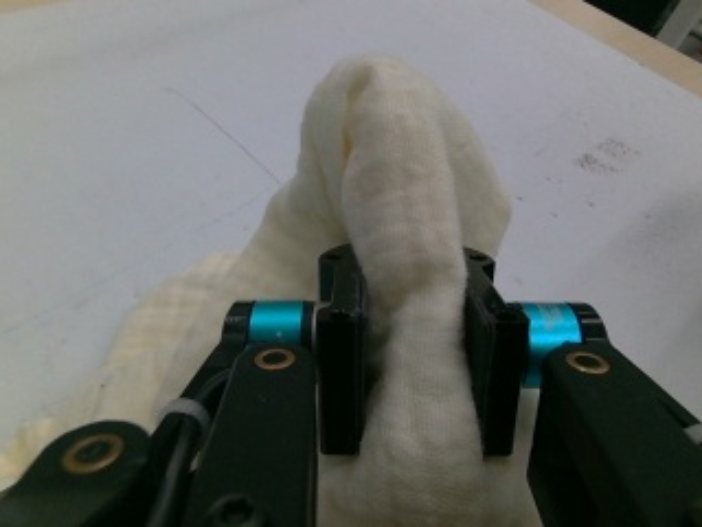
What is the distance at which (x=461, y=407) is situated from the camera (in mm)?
83

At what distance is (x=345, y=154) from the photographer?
0.110 meters

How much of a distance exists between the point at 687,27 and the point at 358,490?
178.9 centimetres

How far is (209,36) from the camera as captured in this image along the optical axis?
29.7cm

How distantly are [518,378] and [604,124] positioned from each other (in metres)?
0.292

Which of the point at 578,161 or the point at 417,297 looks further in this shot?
the point at 578,161

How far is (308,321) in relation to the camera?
84 mm

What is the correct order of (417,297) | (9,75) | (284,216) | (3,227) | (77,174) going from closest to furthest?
1. (417,297)
2. (284,216)
3. (3,227)
4. (77,174)
5. (9,75)

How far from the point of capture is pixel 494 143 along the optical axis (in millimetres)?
277

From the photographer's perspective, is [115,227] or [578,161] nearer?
[115,227]

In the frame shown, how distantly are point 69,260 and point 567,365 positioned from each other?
18.5cm

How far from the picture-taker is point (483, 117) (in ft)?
0.957

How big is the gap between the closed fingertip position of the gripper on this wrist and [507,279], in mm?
119

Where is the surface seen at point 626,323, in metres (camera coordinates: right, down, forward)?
(0.123, 0.027, 0.211)

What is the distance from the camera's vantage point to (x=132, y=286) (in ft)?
0.604

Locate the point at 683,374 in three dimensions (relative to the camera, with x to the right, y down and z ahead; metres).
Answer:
(0.142, 0.047, 0.200)

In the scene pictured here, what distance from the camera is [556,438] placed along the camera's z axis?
70mm

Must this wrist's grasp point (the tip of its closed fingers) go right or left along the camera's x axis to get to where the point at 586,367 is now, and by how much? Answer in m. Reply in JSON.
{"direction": "right", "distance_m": 0.026}

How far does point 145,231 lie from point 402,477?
161 mm

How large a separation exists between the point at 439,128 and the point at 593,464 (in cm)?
7.4

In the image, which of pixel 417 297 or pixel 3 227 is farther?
pixel 3 227

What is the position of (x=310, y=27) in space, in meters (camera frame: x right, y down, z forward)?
(-0.028, -0.161, 0.324)

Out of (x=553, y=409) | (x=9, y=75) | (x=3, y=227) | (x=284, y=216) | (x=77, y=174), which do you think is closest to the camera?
(x=553, y=409)

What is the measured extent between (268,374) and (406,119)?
0.058 meters

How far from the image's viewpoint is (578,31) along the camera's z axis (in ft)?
1.279

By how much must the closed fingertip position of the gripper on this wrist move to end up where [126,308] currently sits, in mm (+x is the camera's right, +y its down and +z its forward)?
(-95, 9, 65)

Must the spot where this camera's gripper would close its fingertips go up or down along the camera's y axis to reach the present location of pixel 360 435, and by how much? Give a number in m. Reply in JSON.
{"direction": "down", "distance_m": 0.023}
